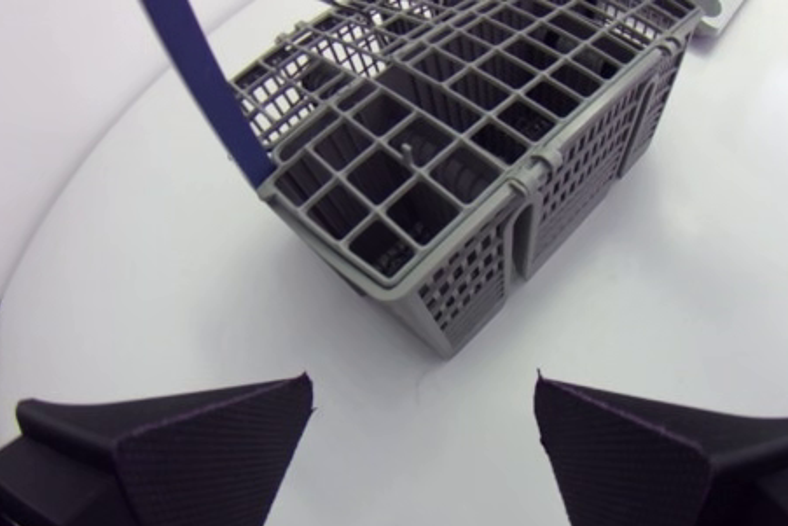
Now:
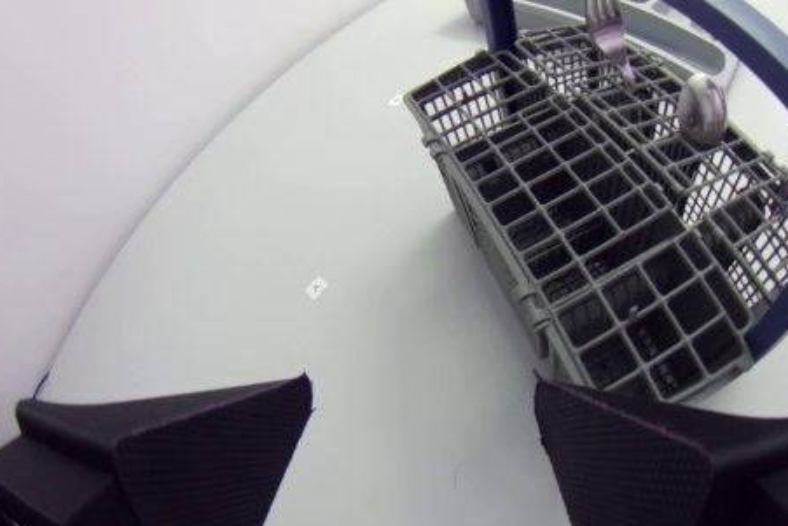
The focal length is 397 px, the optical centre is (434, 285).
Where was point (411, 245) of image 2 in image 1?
hidden
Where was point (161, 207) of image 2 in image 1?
[125, 120]
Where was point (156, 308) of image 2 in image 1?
[107, 218]
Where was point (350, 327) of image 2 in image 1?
hidden
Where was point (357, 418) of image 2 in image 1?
[307, 319]
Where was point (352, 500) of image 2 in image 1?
hidden
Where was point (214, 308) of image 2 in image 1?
[165, 211]
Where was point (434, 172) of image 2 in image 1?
hidden
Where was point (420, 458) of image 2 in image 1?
[377, 365]
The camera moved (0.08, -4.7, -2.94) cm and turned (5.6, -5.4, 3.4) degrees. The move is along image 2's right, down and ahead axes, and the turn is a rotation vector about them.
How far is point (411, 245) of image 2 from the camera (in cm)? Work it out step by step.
Match in image 1: hidden, so can't triangulate
Depth ≈ 32.0 cm
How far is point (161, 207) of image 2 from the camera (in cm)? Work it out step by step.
Match in image 1: (125, 120)
Lens distortion: too large to triangulate
Depth ≈ 47.7 cm
